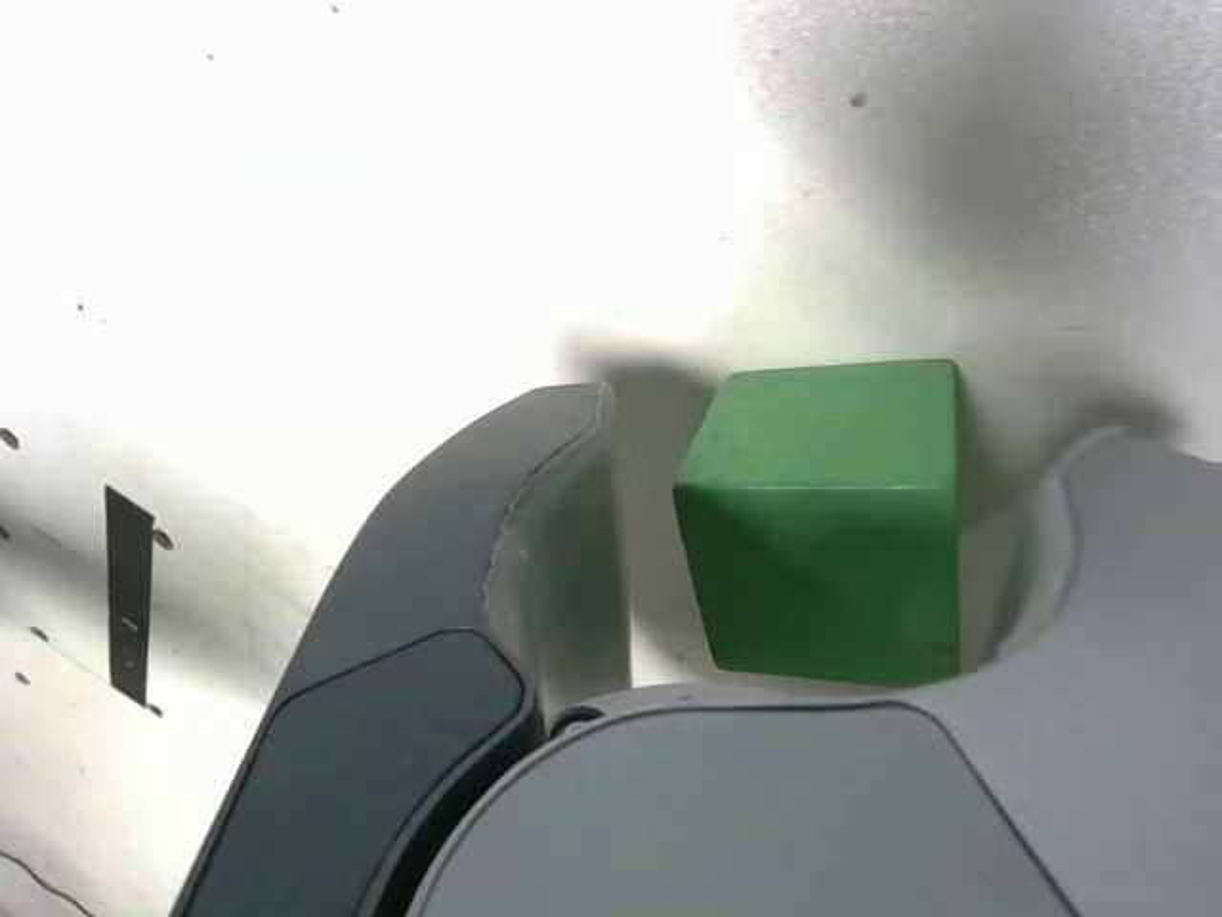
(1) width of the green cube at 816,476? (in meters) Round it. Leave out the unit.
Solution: 0.04
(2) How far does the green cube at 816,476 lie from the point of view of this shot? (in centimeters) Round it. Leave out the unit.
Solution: 11
